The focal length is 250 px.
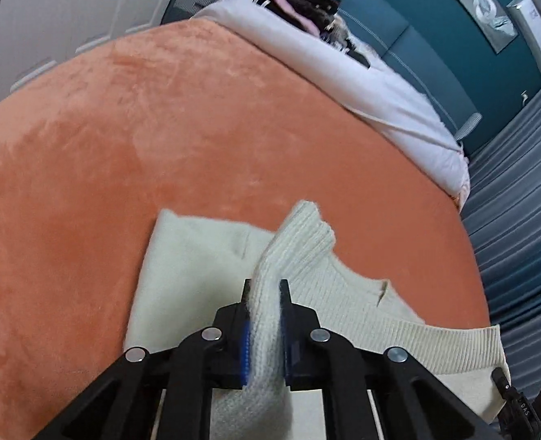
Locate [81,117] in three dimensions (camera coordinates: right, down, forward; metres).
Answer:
(-0.225, -0.123, 0.220)

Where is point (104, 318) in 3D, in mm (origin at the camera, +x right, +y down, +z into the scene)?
(-127, 76, 152)

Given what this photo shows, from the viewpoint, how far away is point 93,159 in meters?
0.210

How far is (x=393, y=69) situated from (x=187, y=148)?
1.722 metres

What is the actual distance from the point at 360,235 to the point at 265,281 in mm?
337

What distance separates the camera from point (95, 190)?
0.197m

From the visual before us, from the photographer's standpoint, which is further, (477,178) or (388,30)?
(477,178)

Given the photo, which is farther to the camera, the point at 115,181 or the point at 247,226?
the point at 247,226

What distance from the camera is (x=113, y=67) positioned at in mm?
292

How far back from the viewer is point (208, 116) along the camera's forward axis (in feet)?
1.173

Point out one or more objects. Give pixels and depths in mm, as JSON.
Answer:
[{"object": "plush orange blanket", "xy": [103, 151], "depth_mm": 221}, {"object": "cream sweater", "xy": [194, 265], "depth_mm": 212}, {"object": "white duvet", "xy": [348, 90], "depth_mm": 788}]

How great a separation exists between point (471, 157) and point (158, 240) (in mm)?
2695

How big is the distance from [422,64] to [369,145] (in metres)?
1.302

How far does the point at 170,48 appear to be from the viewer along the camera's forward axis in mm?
411

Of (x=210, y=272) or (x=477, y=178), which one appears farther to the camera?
(x=477, y=178)

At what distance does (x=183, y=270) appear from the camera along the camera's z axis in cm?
20.4

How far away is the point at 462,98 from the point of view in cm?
140.2

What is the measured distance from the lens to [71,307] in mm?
139
